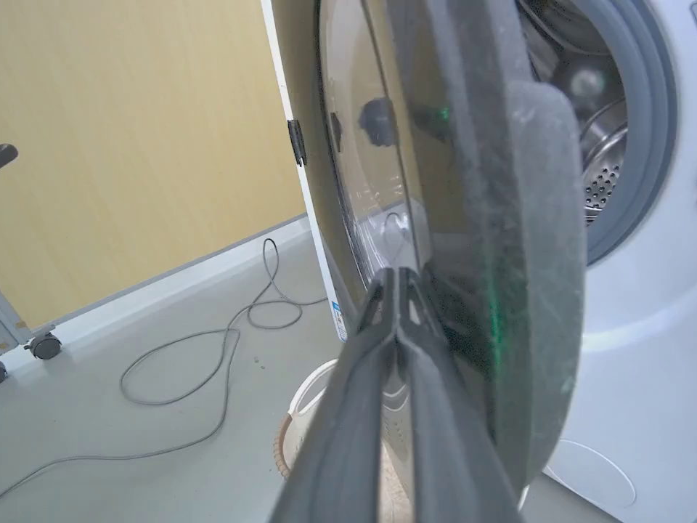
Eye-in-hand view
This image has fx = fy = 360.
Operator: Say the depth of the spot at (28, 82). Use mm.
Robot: ~756 mm
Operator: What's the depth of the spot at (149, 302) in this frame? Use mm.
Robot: ~1077 mm
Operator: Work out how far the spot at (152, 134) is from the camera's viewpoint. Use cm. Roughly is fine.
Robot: ~93 cm
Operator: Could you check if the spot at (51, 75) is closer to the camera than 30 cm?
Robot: no
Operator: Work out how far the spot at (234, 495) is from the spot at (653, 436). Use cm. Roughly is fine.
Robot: ~59 cm
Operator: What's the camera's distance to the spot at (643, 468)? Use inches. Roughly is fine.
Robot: ~14 in
